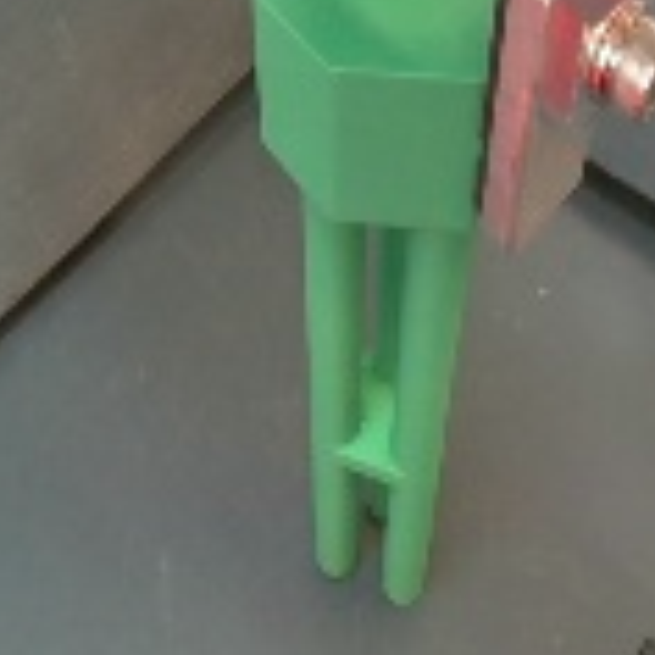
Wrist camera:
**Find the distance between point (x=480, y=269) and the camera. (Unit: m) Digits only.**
0.30

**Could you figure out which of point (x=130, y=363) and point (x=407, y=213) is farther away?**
point (x=130, y=363)

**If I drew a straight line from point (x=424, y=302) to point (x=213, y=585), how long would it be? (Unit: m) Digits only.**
0.11

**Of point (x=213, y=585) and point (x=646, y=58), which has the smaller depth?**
point (x=646, y=58)

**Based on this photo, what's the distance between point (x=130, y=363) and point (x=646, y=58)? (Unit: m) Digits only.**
0.21

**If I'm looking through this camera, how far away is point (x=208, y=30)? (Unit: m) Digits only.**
0.33

